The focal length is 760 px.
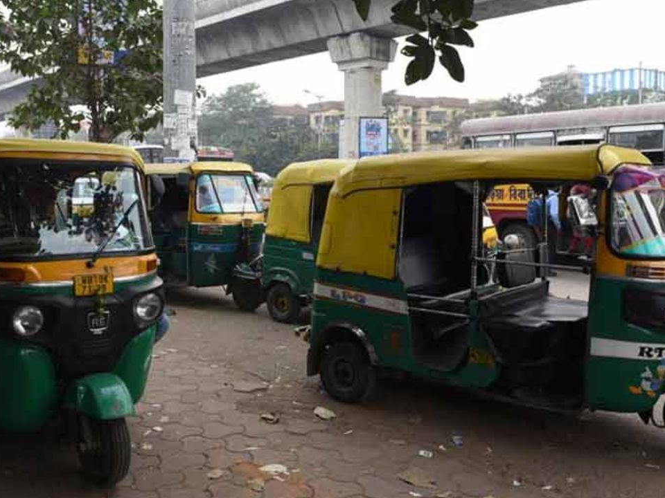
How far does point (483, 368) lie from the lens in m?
5.23

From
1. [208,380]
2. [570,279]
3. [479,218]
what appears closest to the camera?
[479,218]

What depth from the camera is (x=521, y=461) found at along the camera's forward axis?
484 cm

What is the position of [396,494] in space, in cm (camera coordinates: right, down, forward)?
(36, 140, 431)

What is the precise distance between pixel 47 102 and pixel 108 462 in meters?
5.81

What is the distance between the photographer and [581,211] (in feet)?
21.6

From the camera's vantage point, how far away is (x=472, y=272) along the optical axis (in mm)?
5353

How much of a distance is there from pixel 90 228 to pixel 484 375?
2785 mm

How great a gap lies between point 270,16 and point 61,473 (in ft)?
63.8

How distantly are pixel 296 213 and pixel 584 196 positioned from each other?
340 cm

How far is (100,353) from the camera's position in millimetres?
4165

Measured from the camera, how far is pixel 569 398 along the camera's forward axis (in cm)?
502

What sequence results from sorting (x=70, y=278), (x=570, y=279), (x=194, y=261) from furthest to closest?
1. (x=570, y=279)
2. (x=194, y=261)
3. (x=70, y=278)

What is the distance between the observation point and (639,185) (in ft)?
15.4

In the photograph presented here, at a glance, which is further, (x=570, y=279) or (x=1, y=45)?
(x=570, y=279)

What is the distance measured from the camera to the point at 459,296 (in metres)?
5.80

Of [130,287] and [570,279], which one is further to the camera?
[570,279]

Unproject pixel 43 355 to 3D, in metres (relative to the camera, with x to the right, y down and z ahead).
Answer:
(-1.56, 0.57, 4.02)

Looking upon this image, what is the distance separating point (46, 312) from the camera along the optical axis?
3989 mm

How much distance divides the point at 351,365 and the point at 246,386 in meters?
1.02

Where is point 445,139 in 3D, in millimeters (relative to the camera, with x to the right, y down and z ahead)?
(7343, -7130, 49341)

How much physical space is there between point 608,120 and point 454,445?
35.4 ft

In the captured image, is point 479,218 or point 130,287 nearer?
point 130,287
